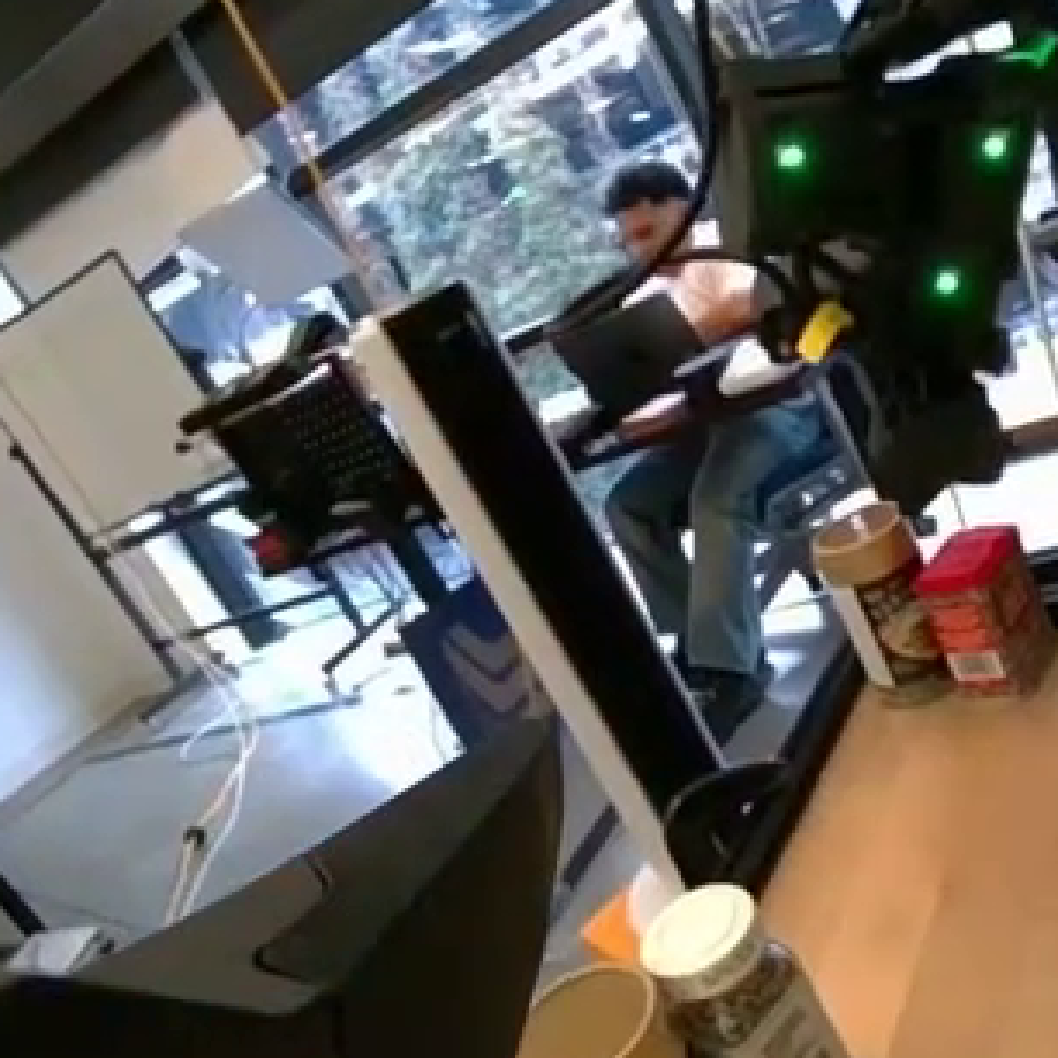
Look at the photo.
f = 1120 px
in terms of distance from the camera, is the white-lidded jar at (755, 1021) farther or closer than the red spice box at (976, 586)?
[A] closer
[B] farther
A
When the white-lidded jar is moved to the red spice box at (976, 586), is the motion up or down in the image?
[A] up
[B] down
A
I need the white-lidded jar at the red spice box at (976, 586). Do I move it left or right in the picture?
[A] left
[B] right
B
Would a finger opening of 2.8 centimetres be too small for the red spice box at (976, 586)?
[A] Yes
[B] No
A
